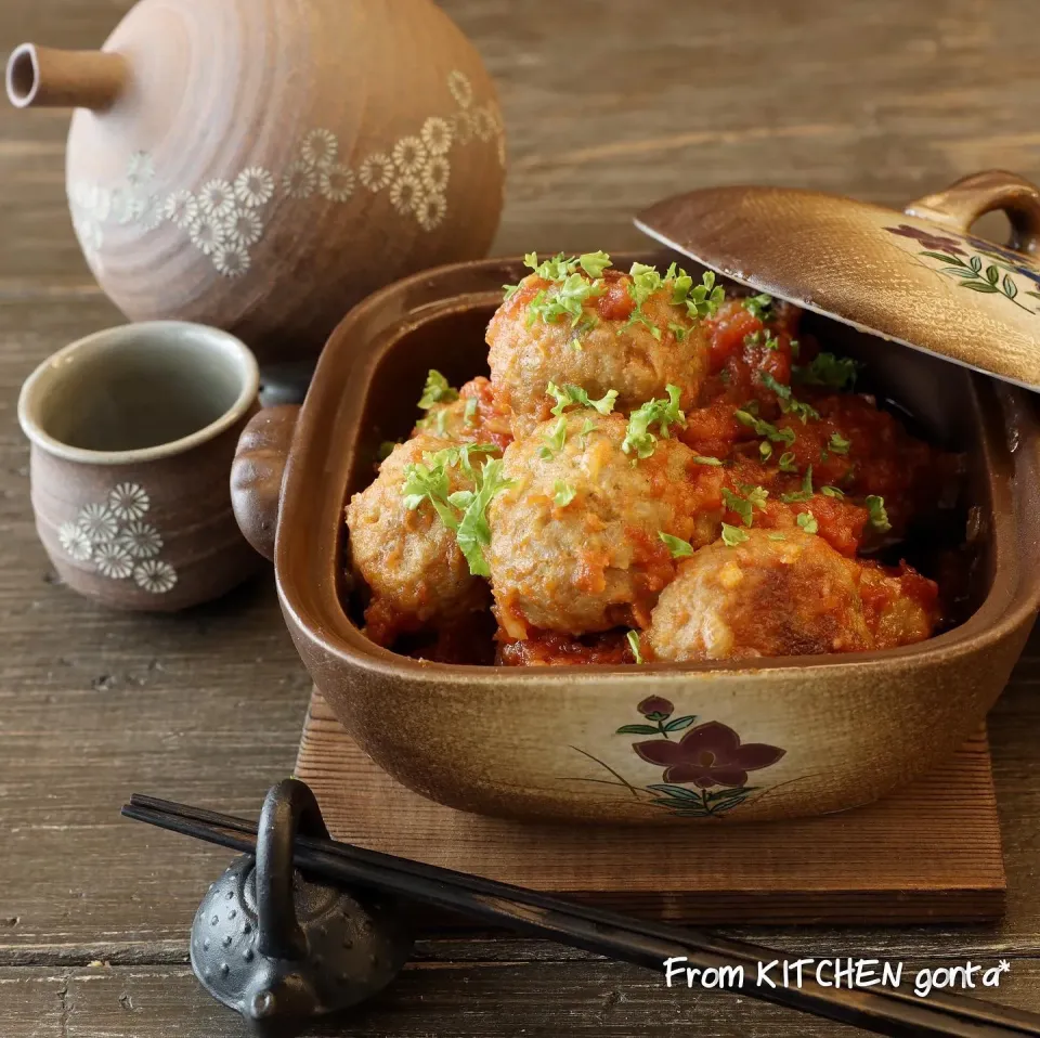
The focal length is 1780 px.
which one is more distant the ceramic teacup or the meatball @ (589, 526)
The ceramic teacup
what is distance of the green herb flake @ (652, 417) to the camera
Roughly 34.7cm
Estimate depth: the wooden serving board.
Roughly 35.4cm
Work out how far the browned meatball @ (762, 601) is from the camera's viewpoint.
Roughly 33.4cm
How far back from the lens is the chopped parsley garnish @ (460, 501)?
Roughly 35.2cm
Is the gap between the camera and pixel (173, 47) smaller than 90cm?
Yes
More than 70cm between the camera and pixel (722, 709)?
No
